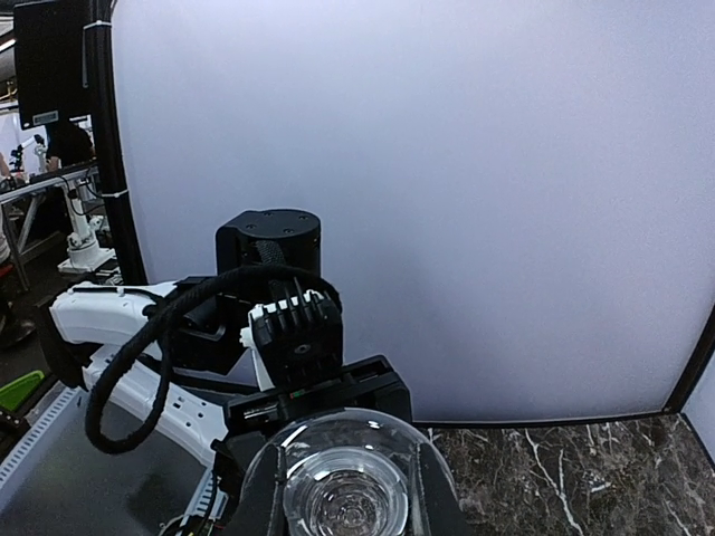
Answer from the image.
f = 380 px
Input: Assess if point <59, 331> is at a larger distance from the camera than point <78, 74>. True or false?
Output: false
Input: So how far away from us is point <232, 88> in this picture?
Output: about 0.421 metres
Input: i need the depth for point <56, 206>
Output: about 2.835 metres
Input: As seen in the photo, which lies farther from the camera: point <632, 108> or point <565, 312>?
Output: point <565, 312>
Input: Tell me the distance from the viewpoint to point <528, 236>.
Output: about 0.458 metres
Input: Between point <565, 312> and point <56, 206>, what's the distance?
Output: about 3.893 metres
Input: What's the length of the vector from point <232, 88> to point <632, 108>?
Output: about 0.508 metres
